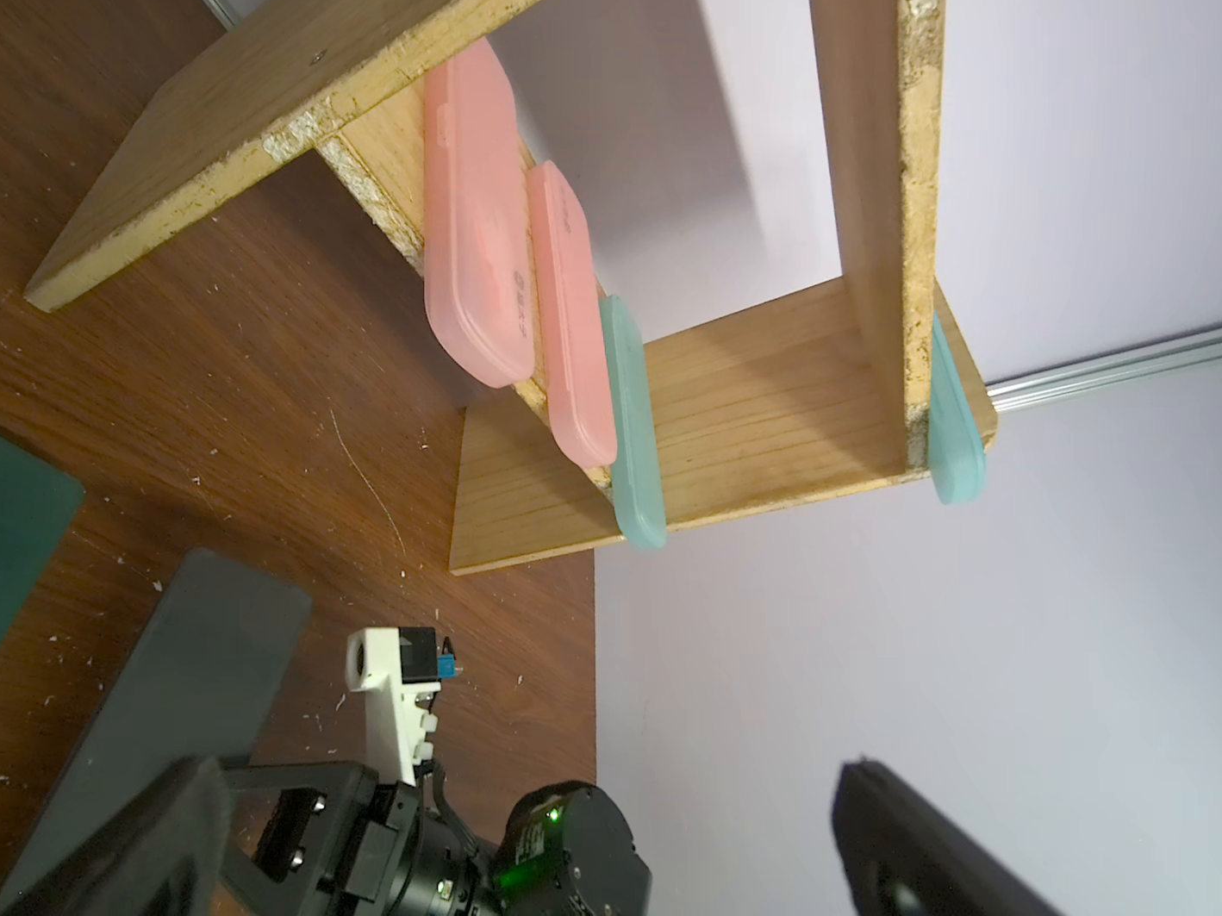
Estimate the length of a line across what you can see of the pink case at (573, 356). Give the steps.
True span ≈ 21.3 cm
Opposite edges: (549, 162), (587, 467)
Span in the image = √((587 - 549)² + (467 - 162)²) = 307 px
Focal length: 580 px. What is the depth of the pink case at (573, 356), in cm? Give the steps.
Depth = focal length × true span / span in the image = 580 × 21.3 / 307 = 40.2 cm
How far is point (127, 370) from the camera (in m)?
0.354
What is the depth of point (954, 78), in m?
0.526
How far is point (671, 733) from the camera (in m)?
0.811
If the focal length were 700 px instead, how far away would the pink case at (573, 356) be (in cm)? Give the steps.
Depth = focal length × true span / span in the image = 700 × 21.3 / 307 = 48.6 cm
